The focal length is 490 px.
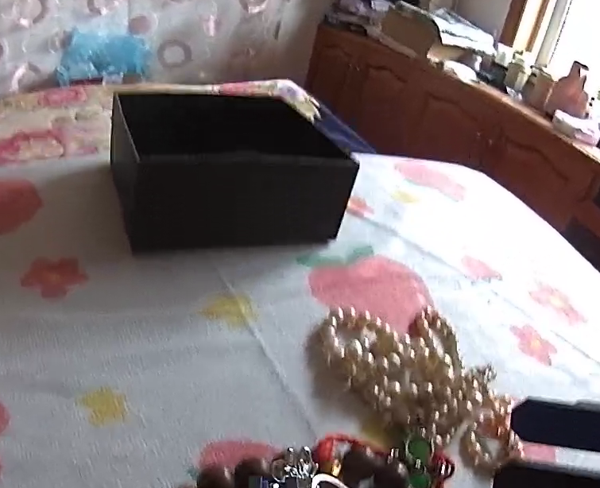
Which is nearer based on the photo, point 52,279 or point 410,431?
point 410,431

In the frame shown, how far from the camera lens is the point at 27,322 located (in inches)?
7.77

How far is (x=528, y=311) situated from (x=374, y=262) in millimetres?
115

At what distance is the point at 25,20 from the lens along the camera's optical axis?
1.62 metres

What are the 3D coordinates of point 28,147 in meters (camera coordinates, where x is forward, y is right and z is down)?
(0.982, -0.602, -0.254)

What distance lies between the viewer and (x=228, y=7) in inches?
78.43

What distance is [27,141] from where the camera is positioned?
3.306 feet

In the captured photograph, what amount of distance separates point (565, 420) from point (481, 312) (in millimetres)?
148

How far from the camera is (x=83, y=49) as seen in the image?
1.80 meters

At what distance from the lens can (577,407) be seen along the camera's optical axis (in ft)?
0.47

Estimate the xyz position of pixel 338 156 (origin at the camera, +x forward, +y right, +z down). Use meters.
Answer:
(0.301, 0.024, -0.055)

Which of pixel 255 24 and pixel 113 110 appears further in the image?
pixel 255 24

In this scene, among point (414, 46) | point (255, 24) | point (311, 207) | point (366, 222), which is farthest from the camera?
point (255, 24)

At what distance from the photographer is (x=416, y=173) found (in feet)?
1.53

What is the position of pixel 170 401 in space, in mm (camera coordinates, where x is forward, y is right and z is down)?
(181, -51, 61)

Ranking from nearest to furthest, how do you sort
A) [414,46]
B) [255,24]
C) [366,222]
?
[366,222], [414,46], [255,24]

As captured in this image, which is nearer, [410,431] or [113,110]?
[410,431]

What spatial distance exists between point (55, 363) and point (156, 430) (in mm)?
55

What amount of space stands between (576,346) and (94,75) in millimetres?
1943

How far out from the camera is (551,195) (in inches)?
52.24

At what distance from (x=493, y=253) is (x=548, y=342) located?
100 mm

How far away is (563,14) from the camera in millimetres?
1749

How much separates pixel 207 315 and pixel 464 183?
349mm
